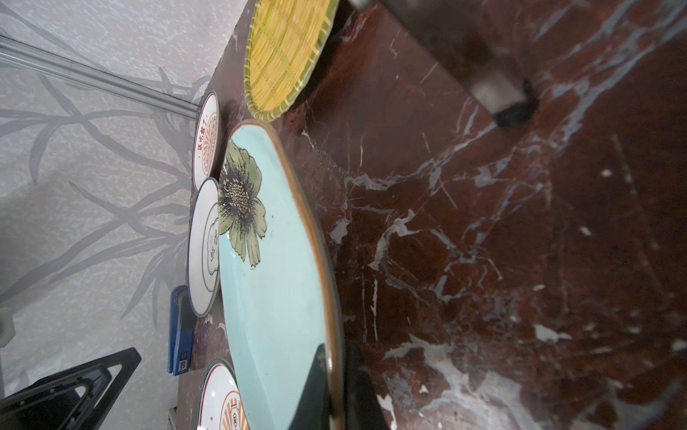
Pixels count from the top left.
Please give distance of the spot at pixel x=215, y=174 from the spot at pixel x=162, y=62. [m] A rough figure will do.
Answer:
0.33 metres
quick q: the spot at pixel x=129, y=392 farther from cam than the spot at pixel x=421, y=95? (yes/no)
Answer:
yes
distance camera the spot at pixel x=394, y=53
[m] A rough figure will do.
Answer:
0.15 metres
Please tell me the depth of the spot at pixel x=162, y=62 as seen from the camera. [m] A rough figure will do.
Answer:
0.55 metres
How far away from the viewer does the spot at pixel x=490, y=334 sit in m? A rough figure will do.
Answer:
0.10 metres
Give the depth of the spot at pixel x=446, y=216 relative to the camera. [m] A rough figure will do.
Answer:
0.12 metres
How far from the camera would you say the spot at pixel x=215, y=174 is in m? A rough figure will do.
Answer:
0.43 metres
